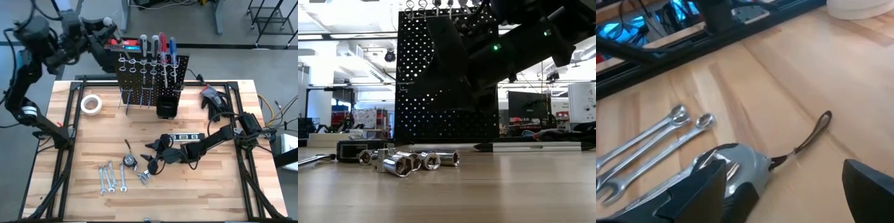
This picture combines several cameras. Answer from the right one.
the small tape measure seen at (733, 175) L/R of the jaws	left
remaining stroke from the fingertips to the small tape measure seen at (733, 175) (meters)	0.066
